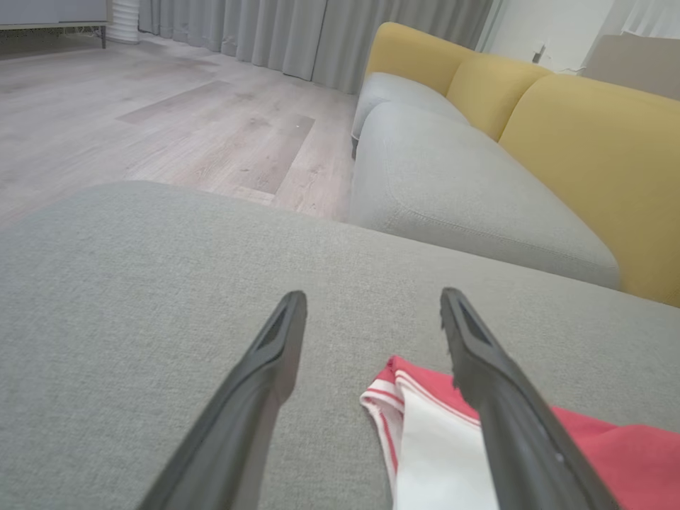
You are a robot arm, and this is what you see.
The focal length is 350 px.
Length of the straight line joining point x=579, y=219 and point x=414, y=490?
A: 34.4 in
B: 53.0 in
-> A: 34.4 in
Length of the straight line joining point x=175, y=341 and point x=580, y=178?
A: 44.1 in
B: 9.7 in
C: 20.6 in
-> A: 44.1 in
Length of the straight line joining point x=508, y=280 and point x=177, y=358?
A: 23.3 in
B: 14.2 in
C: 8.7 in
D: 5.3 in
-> B: 14.2 in
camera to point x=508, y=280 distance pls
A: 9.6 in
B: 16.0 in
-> B: 16.0 in
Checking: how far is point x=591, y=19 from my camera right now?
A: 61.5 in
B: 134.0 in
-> A: 61.5 in
